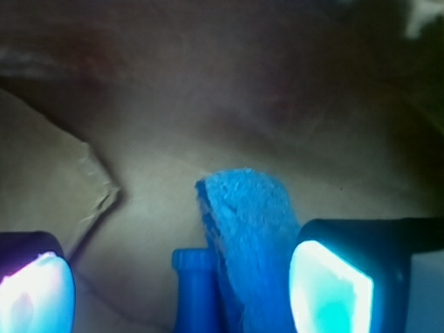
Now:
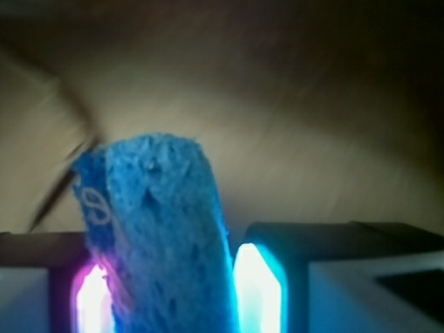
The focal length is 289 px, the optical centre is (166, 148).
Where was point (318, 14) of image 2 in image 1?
[308, 80]
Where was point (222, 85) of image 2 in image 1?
[229, 139]
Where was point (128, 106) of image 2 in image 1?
[147, 159]
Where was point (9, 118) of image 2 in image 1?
[38, 172]
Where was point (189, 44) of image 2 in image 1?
[199, 105]
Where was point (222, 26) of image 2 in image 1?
[227, 90]
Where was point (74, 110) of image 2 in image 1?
[98, 163]
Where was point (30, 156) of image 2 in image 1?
[57, 206]
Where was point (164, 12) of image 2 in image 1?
[177, 79]
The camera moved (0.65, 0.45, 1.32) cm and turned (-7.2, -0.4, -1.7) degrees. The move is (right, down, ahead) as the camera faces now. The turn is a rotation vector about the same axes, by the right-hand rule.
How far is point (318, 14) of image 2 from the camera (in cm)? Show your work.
In image 1: (308, 80)
Lens distortion: too large to triangulate
Depth ≈ 7.7 cm
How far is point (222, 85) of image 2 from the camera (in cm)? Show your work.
In image 1: (229, 139)
Lens distortion: small
Without the rotation = (229, 139) rotated by (7.2, 0.4, 1.7) degrees = (233, 104)
Shift in y = 104 − 85 = 19 px
Pixels from centre = 104 − 148 = -44 px
Depth = (focal length × move down − pixels from centre × move ahead) ÷ shift = (289 × 0.45 − (-44) × 1.32) ÷ 19 = (130.05 − (-58.08)) ÷ 19 = 188.13 ÷ 19 = 9.9 cm
